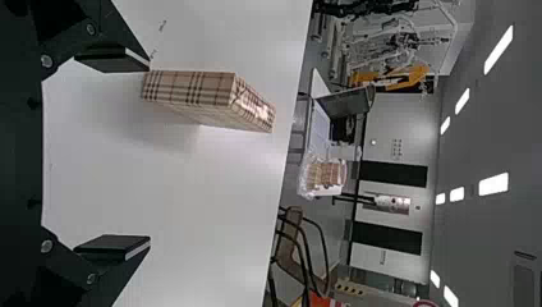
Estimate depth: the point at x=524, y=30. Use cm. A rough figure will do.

That's 362 cm.

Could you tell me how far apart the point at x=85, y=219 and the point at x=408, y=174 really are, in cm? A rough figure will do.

approx 673 cm

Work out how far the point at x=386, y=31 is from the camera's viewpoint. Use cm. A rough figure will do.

Estimated at 420 cm.

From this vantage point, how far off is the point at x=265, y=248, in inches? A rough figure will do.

Depth: 24 in.

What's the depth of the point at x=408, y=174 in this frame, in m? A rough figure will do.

It's roughly 6.17 m from the lens.

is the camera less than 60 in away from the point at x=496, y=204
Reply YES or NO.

NO

